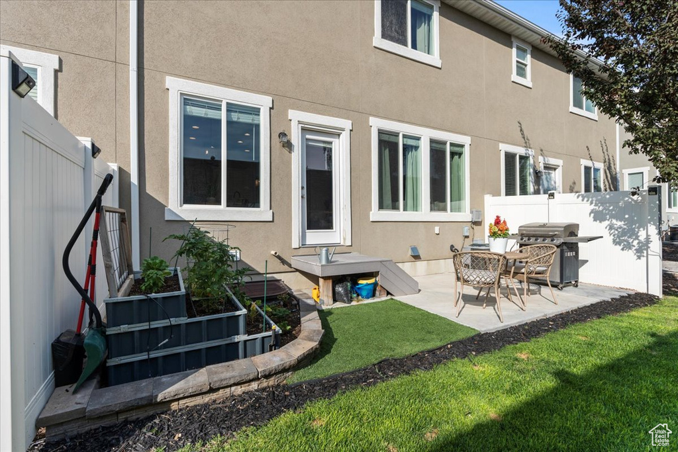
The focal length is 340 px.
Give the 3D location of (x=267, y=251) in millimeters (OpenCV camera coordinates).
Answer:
(-1163, 411, 5539)

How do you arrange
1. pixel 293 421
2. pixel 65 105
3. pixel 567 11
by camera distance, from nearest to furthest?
pixel 293 421 < pixel 65 105 < pixel 567 11

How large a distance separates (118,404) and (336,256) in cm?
407

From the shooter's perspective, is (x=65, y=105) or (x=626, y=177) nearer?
(x=65, y=105)

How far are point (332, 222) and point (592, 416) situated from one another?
4.63m

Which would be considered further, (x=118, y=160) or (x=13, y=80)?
(x=118, y=160)

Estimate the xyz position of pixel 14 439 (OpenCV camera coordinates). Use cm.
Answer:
(-163, 108, 171)

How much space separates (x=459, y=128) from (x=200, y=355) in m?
7.40

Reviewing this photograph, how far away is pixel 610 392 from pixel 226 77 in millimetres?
5908

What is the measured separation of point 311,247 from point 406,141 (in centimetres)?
315

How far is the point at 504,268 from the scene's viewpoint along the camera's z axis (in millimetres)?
4957

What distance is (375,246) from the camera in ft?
22.0

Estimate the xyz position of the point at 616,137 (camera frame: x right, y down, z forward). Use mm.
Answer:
(10041, -3215, 12289)

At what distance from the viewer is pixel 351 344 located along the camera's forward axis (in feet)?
11.7

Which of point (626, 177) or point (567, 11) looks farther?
point (626, 177)

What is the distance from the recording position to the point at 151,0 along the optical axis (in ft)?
15.7

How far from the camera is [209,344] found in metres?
2.78

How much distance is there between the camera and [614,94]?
551cm

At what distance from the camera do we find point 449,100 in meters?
7.86

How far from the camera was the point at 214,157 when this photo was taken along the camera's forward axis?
519 centimetres

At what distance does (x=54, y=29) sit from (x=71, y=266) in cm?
356

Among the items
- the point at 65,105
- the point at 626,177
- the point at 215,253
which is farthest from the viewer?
the point at 626,177

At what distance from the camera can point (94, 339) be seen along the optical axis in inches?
91.4
